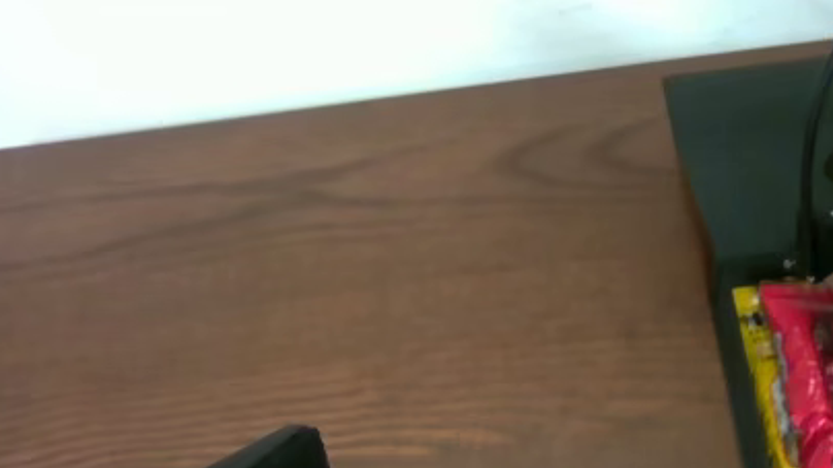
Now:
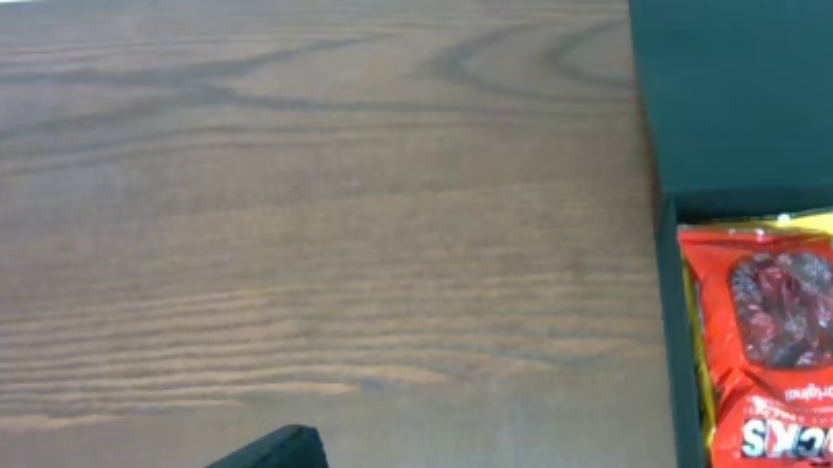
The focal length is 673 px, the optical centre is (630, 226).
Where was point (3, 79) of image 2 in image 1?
[139, 193]
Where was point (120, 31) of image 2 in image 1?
[234, 149]
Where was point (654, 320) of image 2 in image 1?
[704, 381]
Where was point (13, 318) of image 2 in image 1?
[139, 396]
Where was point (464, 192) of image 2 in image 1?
[527, 272]
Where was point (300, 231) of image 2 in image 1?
[383, 312]
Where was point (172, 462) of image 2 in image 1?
out of view
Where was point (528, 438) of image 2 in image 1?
out of view
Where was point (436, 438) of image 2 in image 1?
out of view
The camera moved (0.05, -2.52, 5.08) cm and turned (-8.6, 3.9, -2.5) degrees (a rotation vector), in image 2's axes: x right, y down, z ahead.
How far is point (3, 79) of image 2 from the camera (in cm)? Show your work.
Match in image 1: (139, 193)
Lens distortion: too large to triangulate
Estimated depth ≈ 53.0 cm
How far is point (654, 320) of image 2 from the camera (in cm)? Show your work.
Match in image 1: (704, 381)
Lens distortion: small
With the camera's turn undone = (704, 381) rotated by (8.6, -3.9, 2.5) degrees = (652, 279)
Disparity in y = 279 - 320 = -41 px
Pixels from centre = 279 - 226 = 53 px
Depth = (focal length × move down - pixels from centre × move ahead) / disparity = (673 × (-2.52) - 53 × 5.08) / (-41) = (-1695.96 - 269.24) / (-41) = -1965.2 / (-41) = 47.9 cm
